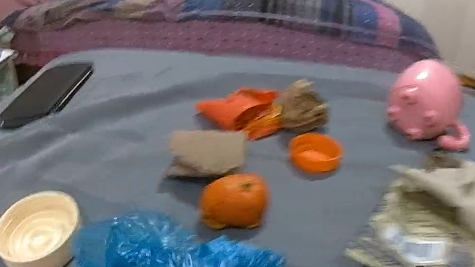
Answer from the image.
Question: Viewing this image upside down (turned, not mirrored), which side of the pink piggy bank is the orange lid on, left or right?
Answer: right

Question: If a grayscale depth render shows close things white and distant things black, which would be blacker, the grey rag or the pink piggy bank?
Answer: the pink piggy bank

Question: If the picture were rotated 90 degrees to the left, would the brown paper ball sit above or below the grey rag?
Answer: below

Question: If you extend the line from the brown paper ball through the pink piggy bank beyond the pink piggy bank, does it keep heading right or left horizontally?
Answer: right

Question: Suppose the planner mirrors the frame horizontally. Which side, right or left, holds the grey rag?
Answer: left

